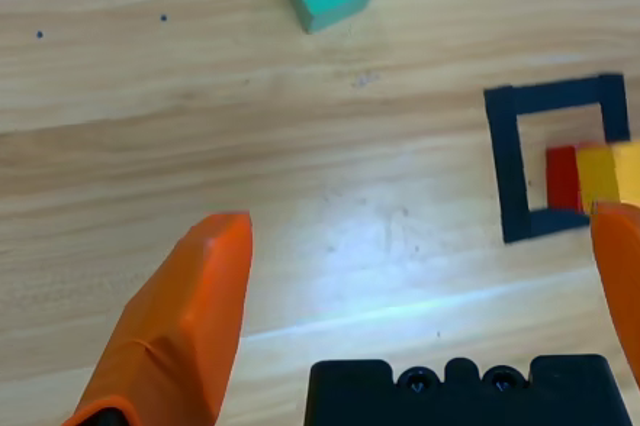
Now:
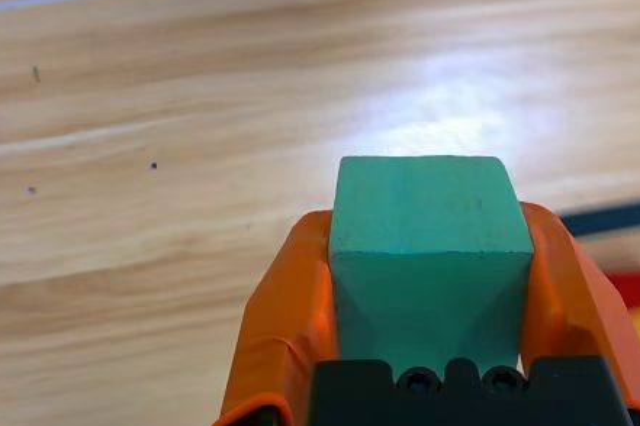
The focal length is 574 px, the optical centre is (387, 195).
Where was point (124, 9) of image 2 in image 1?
out of view
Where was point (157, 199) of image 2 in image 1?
[163, 50]
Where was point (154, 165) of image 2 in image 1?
[163, 18]
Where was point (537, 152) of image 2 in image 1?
[498, 28]
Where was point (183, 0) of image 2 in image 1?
out of view
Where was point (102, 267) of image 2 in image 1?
[97, 119]
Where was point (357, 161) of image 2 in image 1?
moved
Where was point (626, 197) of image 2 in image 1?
[573, 74]
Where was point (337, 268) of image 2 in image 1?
moved
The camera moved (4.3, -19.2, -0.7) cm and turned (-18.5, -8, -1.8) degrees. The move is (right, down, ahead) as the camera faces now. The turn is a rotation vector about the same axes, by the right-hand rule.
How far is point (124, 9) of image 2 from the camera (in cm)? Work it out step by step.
In image 1: out of view, so can't triangulate
Estimated depth: about 27.2 cm
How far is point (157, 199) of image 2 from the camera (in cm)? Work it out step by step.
In image 1: (163, 50)
Lens distortion: small
Without the rotation = (163, 50) rotated by (18.5, 8, 1.8) degrees = (234, -167)
Disparity in y = -167 - 199 = -366 px
Pixels from centre = -167 - 195 = -362 px
Depth = (focal length * move down - pixels from centre * move ahead) / disparity = (574 * (-19.2) - (-362) * (-0.7)) / (-366) = (-11020.8 - 253.4) / (-366) = -11274.2 / (-366) = 30.8 cm
